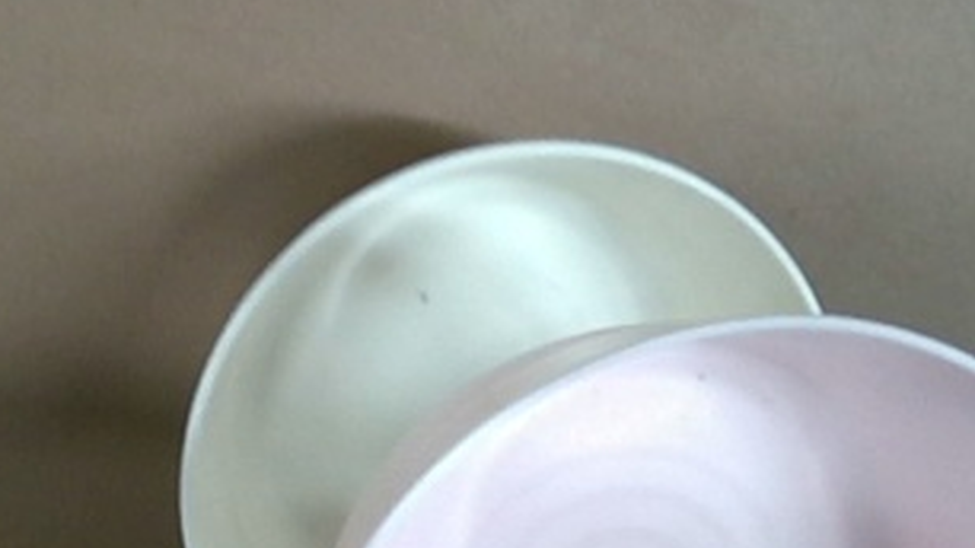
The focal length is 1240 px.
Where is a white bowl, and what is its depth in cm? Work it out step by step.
Pixel: (482, 256)
Edges: (186, 540), (691, 172)
Apparent size = sqrt((691 - 186)^2 + (540 - 172)^2) = 625 px
Real size ≈ 11.1 cm
Distance = focal length * real size / apparent size = 1240 * 11.1 / 625 = 22.0 cm
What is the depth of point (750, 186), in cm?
25.1
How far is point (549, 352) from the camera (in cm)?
18.8
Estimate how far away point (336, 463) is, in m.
0.240
